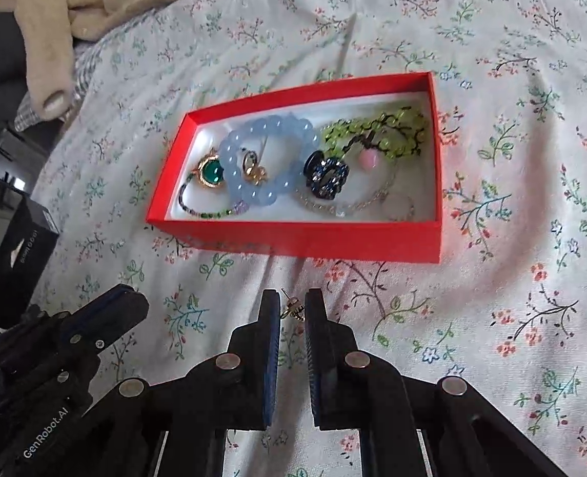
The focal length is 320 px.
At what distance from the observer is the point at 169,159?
0.685ft

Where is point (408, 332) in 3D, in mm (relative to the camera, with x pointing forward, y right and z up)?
(153, 60, -50)

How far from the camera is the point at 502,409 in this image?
0.399ft

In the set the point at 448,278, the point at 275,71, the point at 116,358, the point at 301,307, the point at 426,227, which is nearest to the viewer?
the point at 426,227

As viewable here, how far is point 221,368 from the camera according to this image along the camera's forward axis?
78mm

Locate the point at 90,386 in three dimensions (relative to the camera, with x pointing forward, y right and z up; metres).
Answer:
(0.218, -0.182, -0.136)

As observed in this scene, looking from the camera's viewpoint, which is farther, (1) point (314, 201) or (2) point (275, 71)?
(2) point (275, 71)

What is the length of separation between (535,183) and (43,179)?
653mm

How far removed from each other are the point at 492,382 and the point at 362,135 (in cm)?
15.2

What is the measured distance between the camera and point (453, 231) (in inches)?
6.58

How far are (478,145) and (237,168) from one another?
15.9 centimetres

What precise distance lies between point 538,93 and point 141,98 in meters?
0.451

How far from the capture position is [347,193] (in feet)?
0.535

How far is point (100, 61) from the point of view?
19.95 inches

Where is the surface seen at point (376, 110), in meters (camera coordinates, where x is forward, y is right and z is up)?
(0.167, 0.048, 0.073)

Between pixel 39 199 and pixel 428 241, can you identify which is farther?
pixel 39 199

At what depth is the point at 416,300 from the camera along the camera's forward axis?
0.525 feet

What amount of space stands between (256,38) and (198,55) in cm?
9.5

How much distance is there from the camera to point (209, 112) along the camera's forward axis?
8.38 inches

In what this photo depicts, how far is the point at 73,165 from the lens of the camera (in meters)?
0.373

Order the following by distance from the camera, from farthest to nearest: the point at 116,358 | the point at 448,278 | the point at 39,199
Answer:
the point at 39,199 > the point at 116,358 > the point at 448,278

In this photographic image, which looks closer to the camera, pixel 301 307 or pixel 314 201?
pixel 314 201

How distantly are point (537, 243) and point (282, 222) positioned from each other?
0.470 feet
